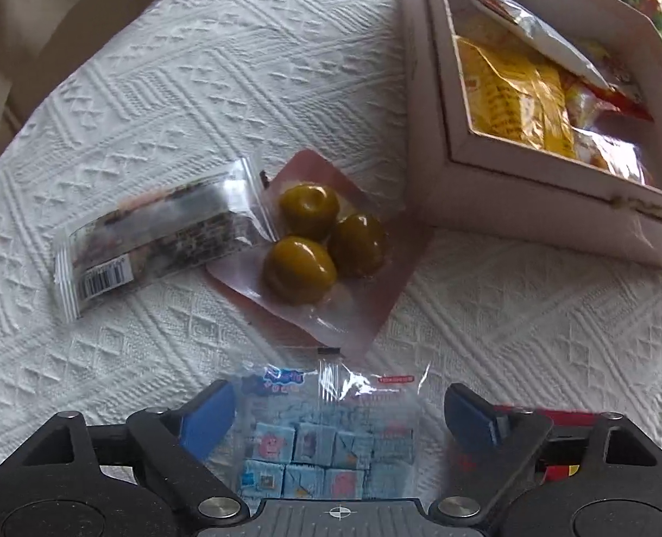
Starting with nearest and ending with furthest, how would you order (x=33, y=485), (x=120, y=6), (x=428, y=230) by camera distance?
(x=33, y=485), (x=428, y=230), (x=120, y=6)

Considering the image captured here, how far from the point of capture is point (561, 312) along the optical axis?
18.4 centimetres

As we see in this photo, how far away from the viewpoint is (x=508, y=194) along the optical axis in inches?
6.06

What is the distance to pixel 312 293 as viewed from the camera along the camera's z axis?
0.17 m

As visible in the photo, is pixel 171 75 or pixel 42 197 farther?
pixel 171 75

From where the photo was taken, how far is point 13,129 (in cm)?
34.9

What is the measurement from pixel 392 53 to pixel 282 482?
9.39 inches

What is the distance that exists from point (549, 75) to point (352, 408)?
0.701 feet

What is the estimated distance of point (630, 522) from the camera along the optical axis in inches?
1.71

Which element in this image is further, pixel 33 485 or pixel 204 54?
pixel 204 54

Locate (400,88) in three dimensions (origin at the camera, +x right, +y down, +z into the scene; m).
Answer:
(0.040, -0.105, 0.217)

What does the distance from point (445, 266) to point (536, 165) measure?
6.7cm

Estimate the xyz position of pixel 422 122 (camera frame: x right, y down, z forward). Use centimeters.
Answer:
(4.2, -6.7, 17.4)

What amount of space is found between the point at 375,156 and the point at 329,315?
8.5 centimetres

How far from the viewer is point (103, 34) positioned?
0.34m

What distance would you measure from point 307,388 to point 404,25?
0.22 m

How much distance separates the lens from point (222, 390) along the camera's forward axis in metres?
0.12

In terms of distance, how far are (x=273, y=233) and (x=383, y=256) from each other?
0.05m

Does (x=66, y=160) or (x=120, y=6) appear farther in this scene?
(x=120, y=6)

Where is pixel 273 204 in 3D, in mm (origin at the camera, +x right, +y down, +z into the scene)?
(-25, -28, 175)

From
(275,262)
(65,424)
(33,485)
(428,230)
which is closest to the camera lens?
(33,485)

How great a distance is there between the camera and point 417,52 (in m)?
0.19

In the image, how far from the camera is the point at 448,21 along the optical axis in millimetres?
147
